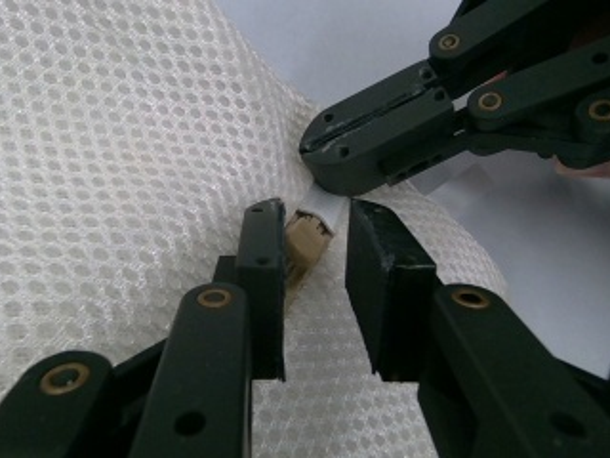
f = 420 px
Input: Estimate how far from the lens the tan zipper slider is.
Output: about 0.107m
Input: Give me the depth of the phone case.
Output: The camera can't see the phone case from here.
